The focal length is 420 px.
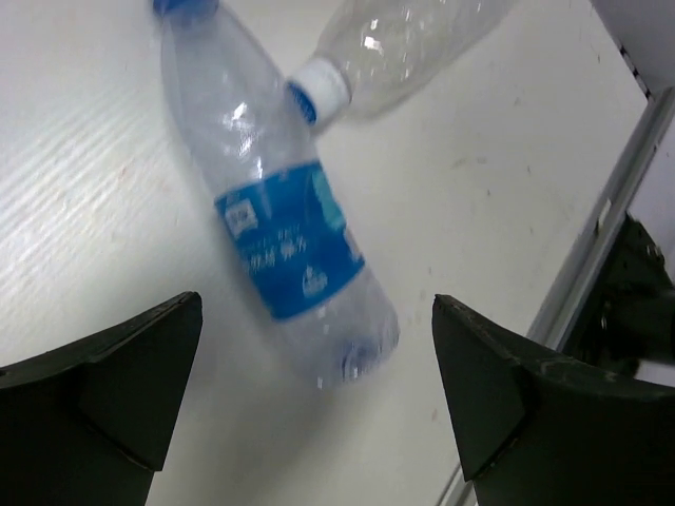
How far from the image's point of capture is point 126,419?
0.318 ft

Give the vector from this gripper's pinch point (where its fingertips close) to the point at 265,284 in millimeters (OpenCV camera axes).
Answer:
(-24, -4, 42)

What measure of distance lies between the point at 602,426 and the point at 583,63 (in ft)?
1.392

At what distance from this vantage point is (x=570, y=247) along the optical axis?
0.365 meters

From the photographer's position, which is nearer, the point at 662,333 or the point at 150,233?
the point at 150,233

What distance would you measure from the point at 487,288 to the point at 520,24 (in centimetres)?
21.9

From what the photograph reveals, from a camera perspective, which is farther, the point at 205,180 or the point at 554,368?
the point at 205,180

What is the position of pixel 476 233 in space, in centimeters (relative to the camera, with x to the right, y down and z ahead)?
(11.1, -1.8, 31.4)

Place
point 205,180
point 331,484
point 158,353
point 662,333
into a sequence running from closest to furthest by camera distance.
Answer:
point 158,353
point 205,180
point 331,484
point 662,333

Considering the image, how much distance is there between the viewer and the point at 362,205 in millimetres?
271

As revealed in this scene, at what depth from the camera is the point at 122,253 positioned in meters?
0.209

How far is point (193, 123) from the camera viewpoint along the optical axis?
20.2 cm

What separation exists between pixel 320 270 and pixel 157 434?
105 mm

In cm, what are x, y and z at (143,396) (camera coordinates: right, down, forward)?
(-4.8, 3.6, 10.5)

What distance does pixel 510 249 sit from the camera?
33.1 centimetres

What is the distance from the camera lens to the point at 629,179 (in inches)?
16.03

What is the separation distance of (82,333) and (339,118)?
189 mm

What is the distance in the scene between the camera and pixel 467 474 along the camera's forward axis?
112mm

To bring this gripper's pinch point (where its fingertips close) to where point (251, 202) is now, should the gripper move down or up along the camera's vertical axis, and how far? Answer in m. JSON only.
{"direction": "up", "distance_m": 0.041}

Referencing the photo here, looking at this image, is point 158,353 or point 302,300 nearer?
point 158,353

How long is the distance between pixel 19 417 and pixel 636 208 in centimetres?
49.5

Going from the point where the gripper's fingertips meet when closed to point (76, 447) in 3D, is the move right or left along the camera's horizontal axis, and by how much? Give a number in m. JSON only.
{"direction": "left", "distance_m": 0.043}

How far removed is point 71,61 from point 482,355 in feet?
0.740

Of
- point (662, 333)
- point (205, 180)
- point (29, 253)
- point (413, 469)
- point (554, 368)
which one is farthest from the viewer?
point (662, 333)

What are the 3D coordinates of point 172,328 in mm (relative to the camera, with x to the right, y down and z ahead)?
(-47, 21, 124)

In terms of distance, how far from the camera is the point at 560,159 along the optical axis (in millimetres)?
359

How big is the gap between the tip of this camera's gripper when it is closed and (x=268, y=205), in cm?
5.9
